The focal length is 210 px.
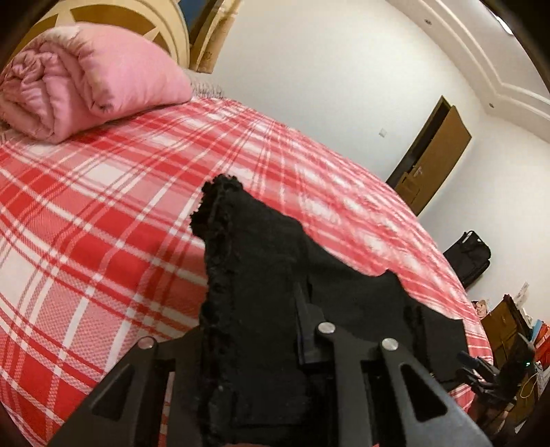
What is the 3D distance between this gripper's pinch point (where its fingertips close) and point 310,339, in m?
0.06

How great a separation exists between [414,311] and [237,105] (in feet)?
4.05

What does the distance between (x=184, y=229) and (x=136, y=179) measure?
101mm

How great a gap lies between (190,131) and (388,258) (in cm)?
53.0

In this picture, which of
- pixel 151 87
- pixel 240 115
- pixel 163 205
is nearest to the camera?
pixel 163 205

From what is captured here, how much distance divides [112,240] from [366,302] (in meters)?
0.28

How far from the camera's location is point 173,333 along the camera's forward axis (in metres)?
0.12

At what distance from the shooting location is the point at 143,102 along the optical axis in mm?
309

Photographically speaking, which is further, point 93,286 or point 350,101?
point 350,101

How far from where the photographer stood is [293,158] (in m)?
0.60

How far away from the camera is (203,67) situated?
119.4cm

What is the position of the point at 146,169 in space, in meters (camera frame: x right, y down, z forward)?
(-0.163, -0.087, 0.239)

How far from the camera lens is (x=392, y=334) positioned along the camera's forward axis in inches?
8.29

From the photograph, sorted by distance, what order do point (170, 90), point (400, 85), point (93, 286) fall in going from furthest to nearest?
point (400, 85) > point (170, 90) > point (93, 286)

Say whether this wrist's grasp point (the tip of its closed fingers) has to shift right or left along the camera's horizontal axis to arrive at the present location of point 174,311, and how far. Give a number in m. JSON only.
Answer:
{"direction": "left", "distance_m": 0.070}

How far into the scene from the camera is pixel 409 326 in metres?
0.24

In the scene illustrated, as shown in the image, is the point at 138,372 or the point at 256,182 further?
the point at 256,182

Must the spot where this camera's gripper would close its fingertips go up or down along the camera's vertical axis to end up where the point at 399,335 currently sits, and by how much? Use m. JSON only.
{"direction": "down", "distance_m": 0.099}

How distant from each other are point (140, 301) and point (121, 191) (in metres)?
0.13

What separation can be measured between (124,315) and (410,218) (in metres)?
1.23

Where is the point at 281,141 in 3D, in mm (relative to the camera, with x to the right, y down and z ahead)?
(48, -346, 728)

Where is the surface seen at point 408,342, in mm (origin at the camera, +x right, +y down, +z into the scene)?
(190, 147, 213)

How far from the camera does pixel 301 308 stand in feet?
0.30

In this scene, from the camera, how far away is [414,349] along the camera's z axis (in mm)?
210

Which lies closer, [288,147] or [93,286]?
[93,286]

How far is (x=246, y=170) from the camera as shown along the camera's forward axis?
0.38 meters

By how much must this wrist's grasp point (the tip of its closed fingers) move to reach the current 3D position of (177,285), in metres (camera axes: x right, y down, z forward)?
(-0.073, 0.006, 0.024)
